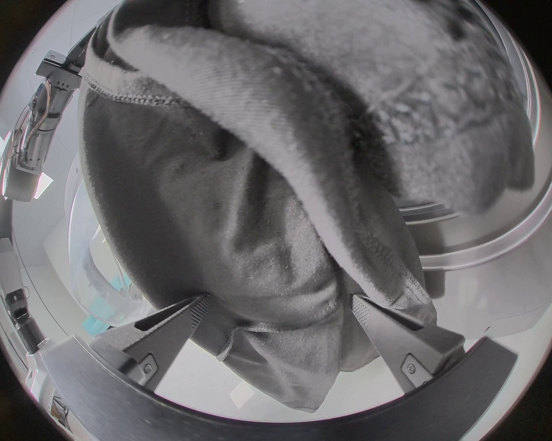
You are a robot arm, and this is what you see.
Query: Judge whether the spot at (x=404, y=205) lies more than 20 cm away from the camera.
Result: Nope
